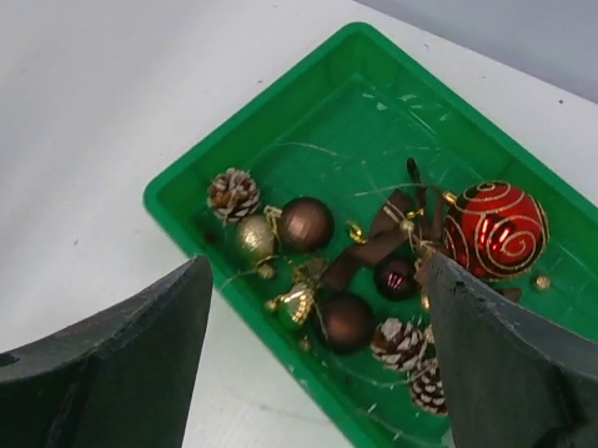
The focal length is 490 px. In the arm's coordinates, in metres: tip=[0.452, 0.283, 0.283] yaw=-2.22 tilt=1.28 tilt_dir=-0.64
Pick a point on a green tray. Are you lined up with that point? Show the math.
Green tray: at (358, 99)
Where the gripper would land, going straight down: (332, 354)
Offset right in the picture ≈ 0.025 m
Offset up in the picture ≈ 0.237 m
Picture right, in the arm's axes = (cos(yaw), sin(yaw)) = (cos(-2.22), sin(-2.22)) = (-0.605, -0.797)
Picture up, in the arm's axes = (-sin(yaw), cos(yaw)) = (0.797, -0.605)
Move = offset right × picture right + offset up × picture up = 0.025 × (-0.605, -0.797) + 0.237 × (0.797, -0.605) = (0.174, -0.163) m
New position = tip + move = (0.452, 0.283) + (0.174, -0.163) = (0.626, 0.120) m
Distance to move = √(0.174² + (-0.163)²) = 0.238 m
Lined up (within 0.02 m)? 0.238 ≥ 0.02, so no
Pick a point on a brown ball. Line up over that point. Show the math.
Brown ball: at (305, 226)
Where the gripper would land, going straight down: (332, 354)
Offset right in the picture ≈ -0.022 m
Offset up in the picture ≈ 0.095 m
Picture right, in the arm's axes = (cos(yaw), sin(yaw)) = (cos(-2.22), sin(-2.22)) = (-0.605, -0.797)
Picture up, in the arm's axes = (-sin(yaw), cos(yaw)) = (0.797, -0.605)
Move = offset right × picture right + offset up × picture up = -0.022 × (-0.605, -0.797) + 0.095 × (0.797, -0.605) = (0.089, -0.040) m
New position = tip + move = (0.452, 0.283) + (0.089, -0.040) = (0.541, 0.243) m
Distance to move = √(0.089² + (-0.040)²) = 0.098 m
Already lined up (within 0.02 m)? 0.098 ≥ 0.02, so no
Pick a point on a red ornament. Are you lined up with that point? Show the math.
Red ornament: at (497, 226)
Where the gripper would land, going straight down: (332, 354)
Offset right in the picture ≈ 0.118 m
Offset up in the picture ≈ 0.082 m
Picture right, in the arm's axes = (cos(yaw), sin(yaw)) = (cos(-2.22), sin(-2.22)) = (-0.605, -0.797)
Picture up, in the arm's axes = (-sin(yaw), cos(yaw)) = (0.797, -0.605)
Move = offset right × picture right + offset up × picture up = 0.118 × (-0.605, -0.797) + 0.082 × (0.797, -0.605) = (-0.006, -0.144) m
New position = tip + move = (0.452, 0.283) + (-0.006, -0.144) = (0.446, 0.139) m
Distance to move = √((-0.006)² + (-0.144)²) = 0.144 m
Lined up (within 0.02 m)? 0.144 ≥ 0.02, so no
